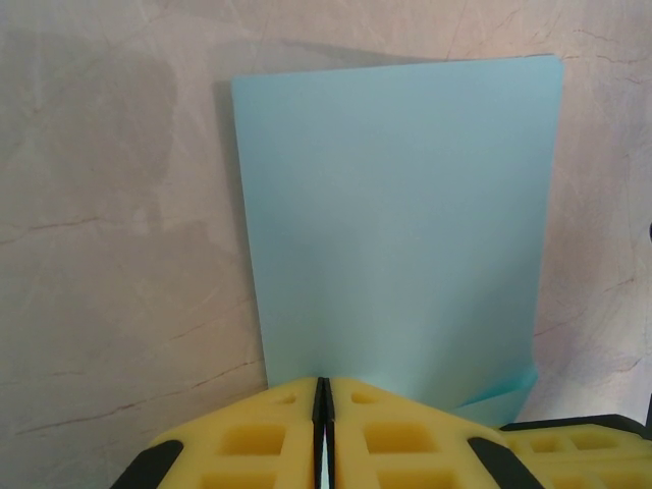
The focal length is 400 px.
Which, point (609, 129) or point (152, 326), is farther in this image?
point (609, 129)

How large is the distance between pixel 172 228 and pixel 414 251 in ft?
0.182

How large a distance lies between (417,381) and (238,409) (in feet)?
0.183

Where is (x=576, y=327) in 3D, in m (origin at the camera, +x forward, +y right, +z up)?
(0.150, 0.097, -0.031)

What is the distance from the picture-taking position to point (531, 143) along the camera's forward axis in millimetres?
109

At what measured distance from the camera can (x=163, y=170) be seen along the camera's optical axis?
0.214 feet

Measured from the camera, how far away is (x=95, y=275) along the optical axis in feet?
0.210

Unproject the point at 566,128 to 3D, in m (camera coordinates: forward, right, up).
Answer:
(0.117, 0.073, 0.034)

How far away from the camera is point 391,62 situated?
0.081 m

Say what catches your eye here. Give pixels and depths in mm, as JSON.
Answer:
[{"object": "pale marbled table", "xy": [102, 255], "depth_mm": 64}]

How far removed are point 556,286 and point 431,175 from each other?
0.076m

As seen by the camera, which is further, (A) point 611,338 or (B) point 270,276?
(A) point 611,338

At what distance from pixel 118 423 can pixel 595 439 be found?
4.83 inches

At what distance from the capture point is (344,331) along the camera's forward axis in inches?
3.62

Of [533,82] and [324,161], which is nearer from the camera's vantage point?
[324,161]

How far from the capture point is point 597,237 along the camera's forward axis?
142 mm

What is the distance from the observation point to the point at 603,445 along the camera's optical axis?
4.33 inches

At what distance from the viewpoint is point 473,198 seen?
0.102m
